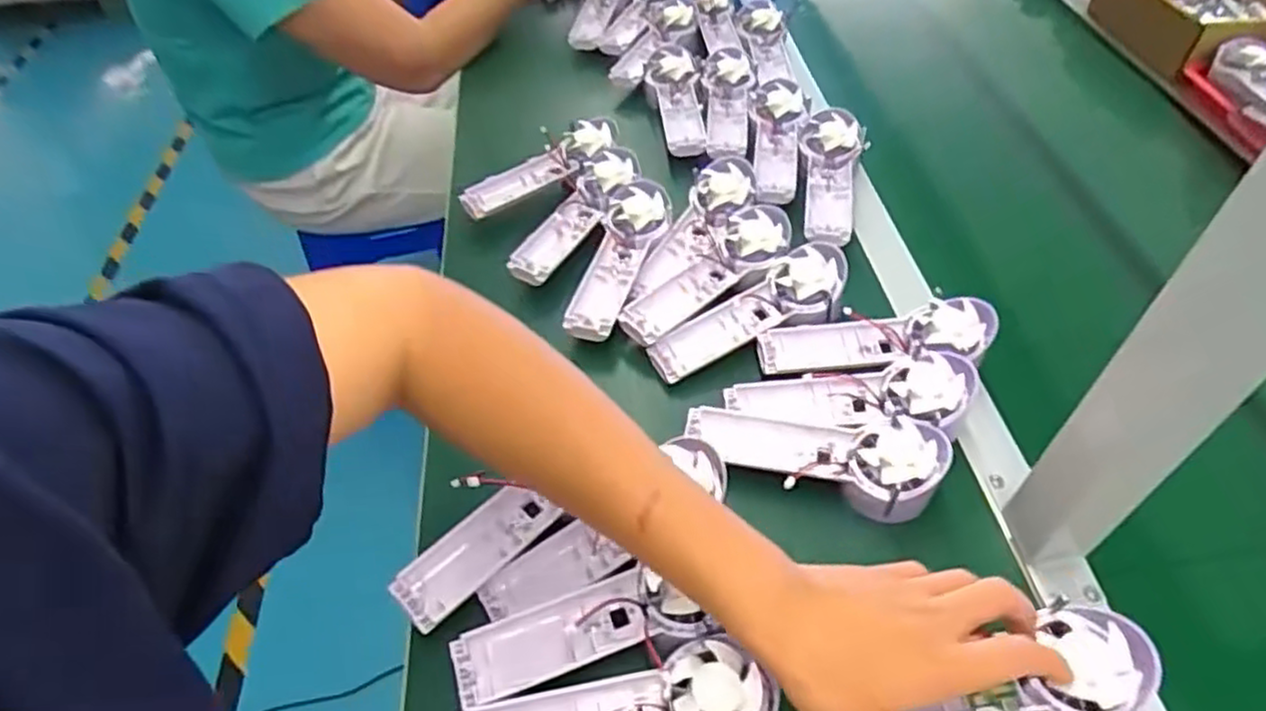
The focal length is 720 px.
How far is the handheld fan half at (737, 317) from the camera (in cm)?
59.6
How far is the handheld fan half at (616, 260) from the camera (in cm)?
63.5
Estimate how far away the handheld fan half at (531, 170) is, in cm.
73.0
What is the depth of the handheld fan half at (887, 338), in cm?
56.7
